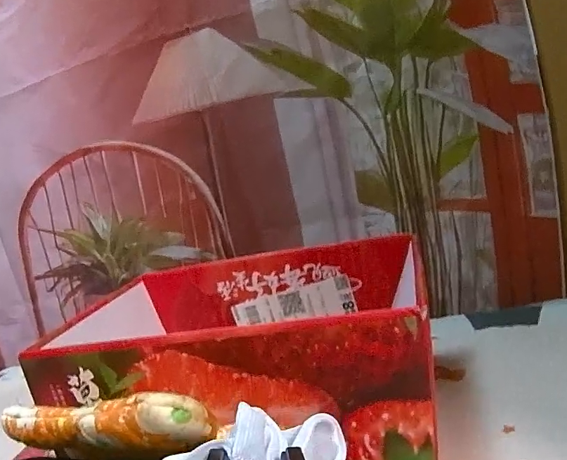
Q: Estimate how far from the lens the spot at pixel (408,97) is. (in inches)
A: 29.2
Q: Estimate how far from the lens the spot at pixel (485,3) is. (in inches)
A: 27.1
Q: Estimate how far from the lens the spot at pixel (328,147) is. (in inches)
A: 30.8
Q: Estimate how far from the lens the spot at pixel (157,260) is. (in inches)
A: 34.3
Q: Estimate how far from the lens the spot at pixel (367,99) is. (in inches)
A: 29.8
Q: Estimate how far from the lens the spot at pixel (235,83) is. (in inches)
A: 31.0
